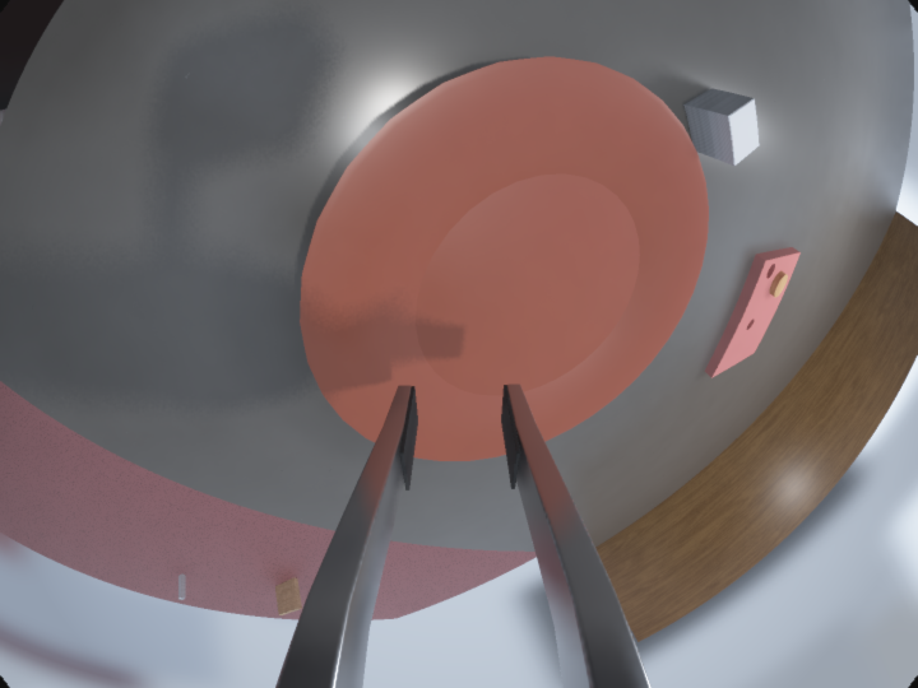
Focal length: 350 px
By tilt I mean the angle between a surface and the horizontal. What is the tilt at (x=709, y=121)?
90°
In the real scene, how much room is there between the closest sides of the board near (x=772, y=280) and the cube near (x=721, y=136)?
15 cm
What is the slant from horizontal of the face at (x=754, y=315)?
2°
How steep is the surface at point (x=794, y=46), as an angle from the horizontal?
0°
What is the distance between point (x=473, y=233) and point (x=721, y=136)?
14 cm
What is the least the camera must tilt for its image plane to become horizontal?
43°
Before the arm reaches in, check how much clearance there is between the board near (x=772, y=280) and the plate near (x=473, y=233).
12 cm
